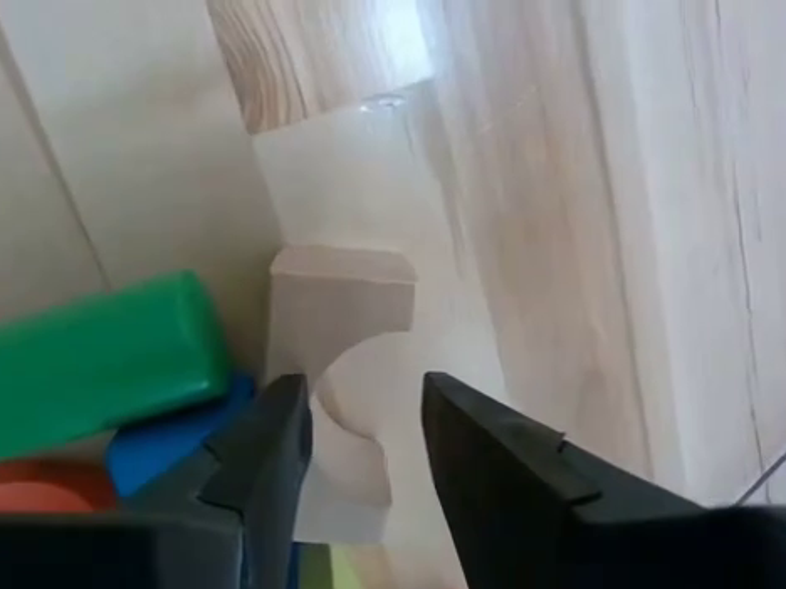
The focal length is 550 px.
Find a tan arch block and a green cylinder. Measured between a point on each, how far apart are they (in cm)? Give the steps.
Tan arch block: pixel (341, 343), depth ≈ 10.8 cm
Green cylinder: pixel (64, 373), depth ≈ 11.1 cm
Difference across the image ≈ 5.7 cm
Depth difference = 11.1 − 10.8 = 0.3 cm
Straight-line distance = √(difference across the image² + depth difference²) = √(5.7² + 0.3²) = 5.7 cm
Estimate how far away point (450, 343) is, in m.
0.139
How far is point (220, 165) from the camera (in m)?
0.126
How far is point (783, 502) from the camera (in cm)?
15.4
